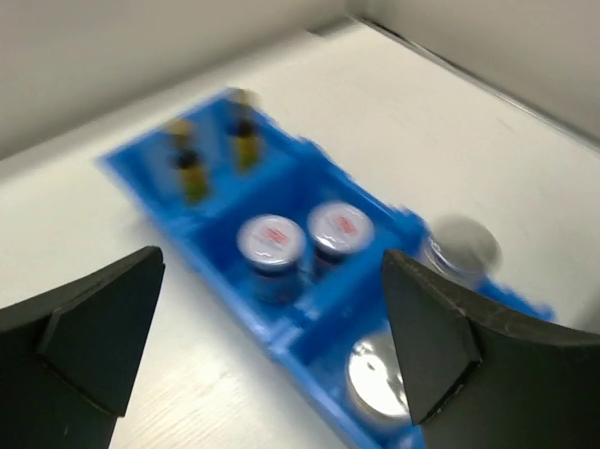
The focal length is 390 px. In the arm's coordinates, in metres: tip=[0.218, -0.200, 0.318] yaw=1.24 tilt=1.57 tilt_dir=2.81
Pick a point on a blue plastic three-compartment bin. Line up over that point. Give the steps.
Blue plastic three-compartment bin: pixel (308, 334)
Spot straight below the gripper: (273, 427)
Error right in the picture ≈ 0.030 m
Error up in the picture ≈ 0.056 m
Picture right, in the arm's axes = (cos(yaw), sin(yaw)) = (cos(1.24), sin(1.24)) = (0.325, 0.946)
Picture up, in the arm's axes = (-sin(yaw), cos(yaw)) = (-0.946, 0.325)
Move = error right × picture right + error up × picture up = 0.030 × (0.325, 0.946) + 0.056 × (-0.946, 0.325) = (-0.043, 0.047) m
Target = tip + move = (0.218, -0.200) + (-0.043, 0.047) = (0.175, -0.153) m
Length of the move = √((-0.043)² + 0.047²) = 0.064 m
Already lined up (within 0.02 m)? 0.064 ≥ 0.02, so no
